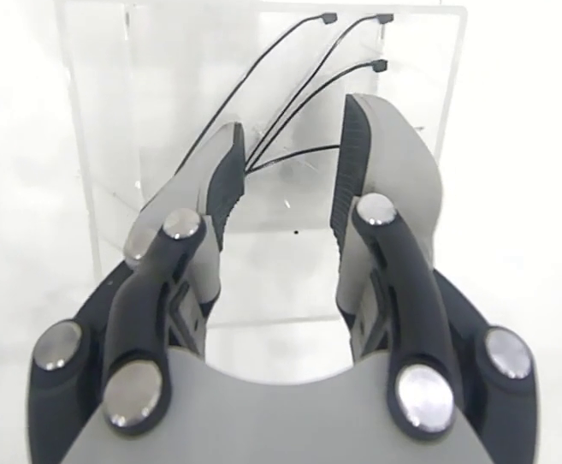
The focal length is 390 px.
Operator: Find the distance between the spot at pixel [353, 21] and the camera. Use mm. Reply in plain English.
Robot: In this image, the depth of the spot at pixel [353, 21] is roughly 114 mm.
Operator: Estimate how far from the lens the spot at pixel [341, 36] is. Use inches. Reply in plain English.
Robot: Measured from the camera, the spot at pixel [341, 36] is 4.6 in away.
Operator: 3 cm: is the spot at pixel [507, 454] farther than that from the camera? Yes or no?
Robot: yes
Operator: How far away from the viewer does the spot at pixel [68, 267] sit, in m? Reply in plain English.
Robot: From where the picture was taken, the spot at pixel [68, 267] is about 0.155 m away.
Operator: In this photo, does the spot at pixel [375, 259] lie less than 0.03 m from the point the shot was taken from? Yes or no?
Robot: no
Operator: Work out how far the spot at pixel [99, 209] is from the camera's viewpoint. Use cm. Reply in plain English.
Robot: The distance between the lens and the spot at pixel [99, 209] is 14.3 cm.
